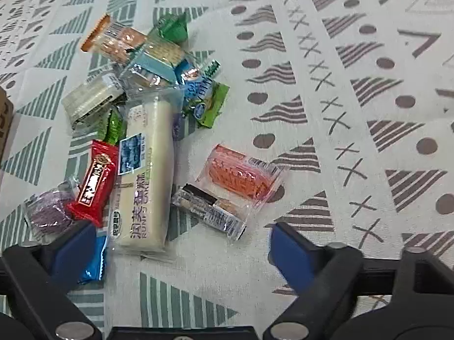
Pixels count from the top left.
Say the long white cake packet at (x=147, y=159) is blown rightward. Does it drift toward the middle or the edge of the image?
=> The middle
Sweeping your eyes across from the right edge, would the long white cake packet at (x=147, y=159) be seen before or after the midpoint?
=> After
